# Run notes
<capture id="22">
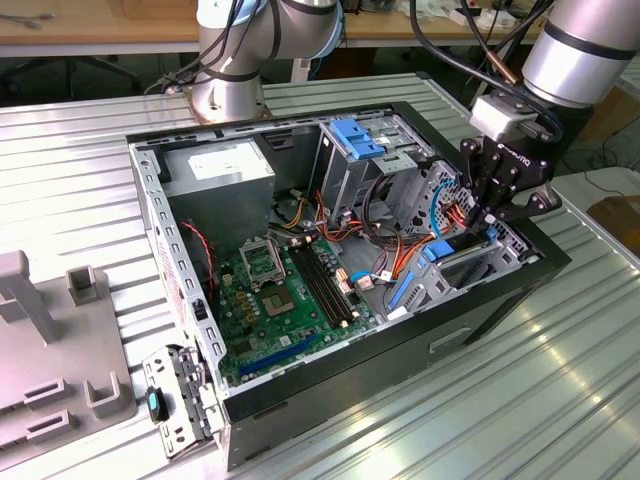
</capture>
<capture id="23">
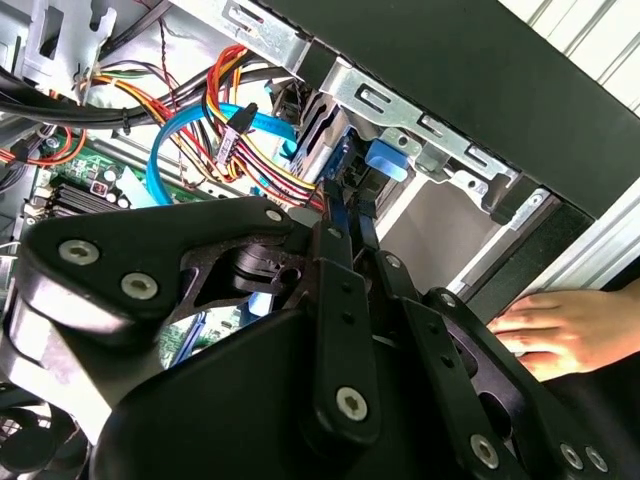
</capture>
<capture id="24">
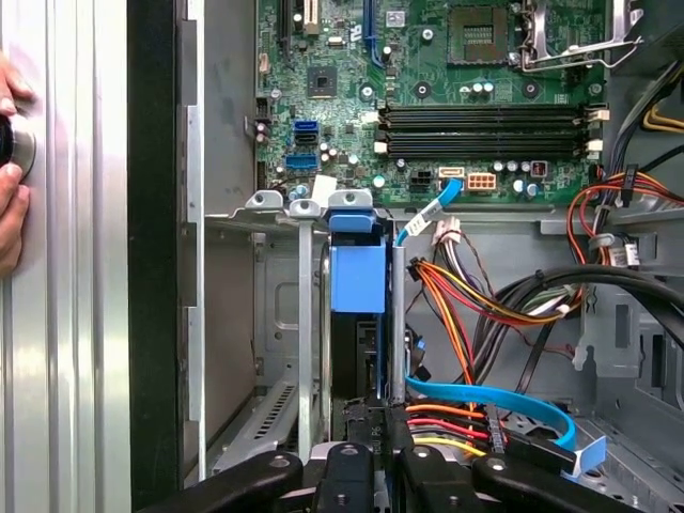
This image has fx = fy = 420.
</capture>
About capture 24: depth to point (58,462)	0.346 meters
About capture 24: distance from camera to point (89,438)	0.344 meters
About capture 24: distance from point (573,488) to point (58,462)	0.400 meters
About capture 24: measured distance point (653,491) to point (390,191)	0.220 meters
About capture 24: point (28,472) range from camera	0.348 meters
